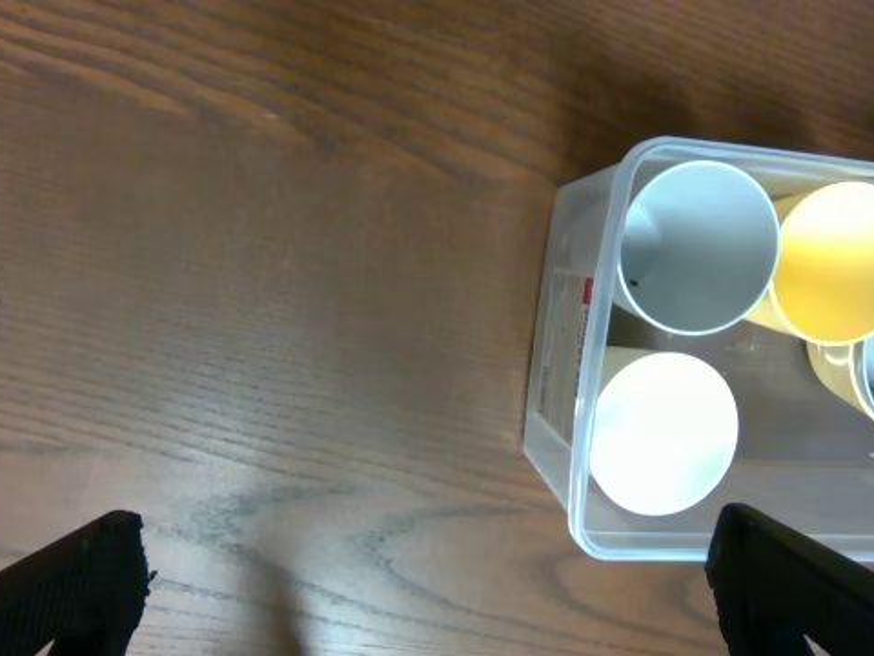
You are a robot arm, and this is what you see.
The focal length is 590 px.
Along the approach axis only, how far from the fingertips to the yellow cup at pixel <842, 285>?
(a) 5 inches (b) 12 inches (c) 8 inches
(c)
Give the lateral move that would center the gripper on the yellow cup at pixel <842, 285>.
(a) right by 8 inches (b) left by 8 inches
(a)
